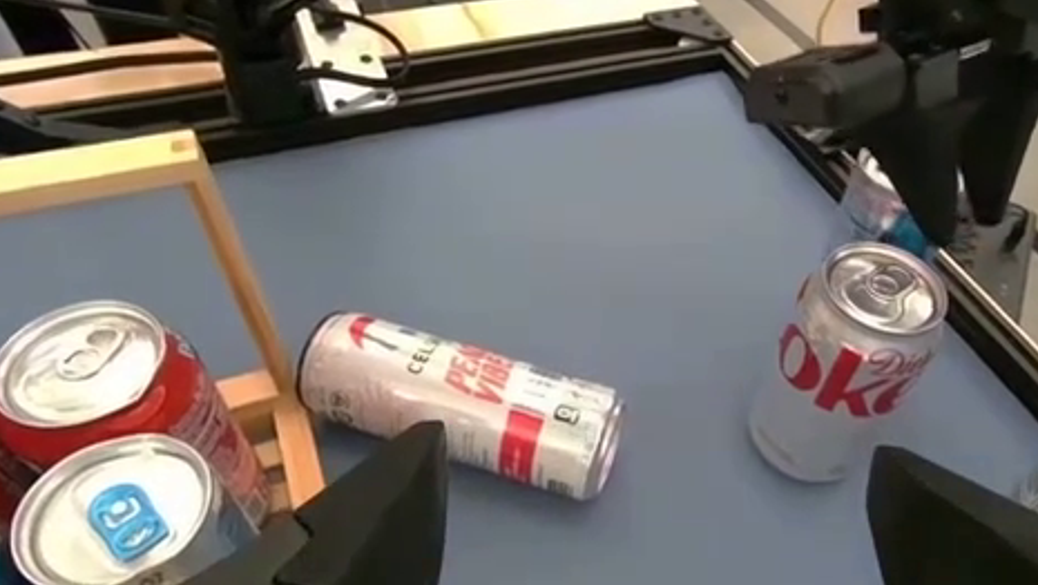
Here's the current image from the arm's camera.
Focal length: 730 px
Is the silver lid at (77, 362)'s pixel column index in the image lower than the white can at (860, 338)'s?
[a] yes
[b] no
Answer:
[a] yes
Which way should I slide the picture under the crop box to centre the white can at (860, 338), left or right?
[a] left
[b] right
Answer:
[a] left
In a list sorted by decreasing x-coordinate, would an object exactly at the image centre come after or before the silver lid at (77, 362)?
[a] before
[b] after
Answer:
[a] before
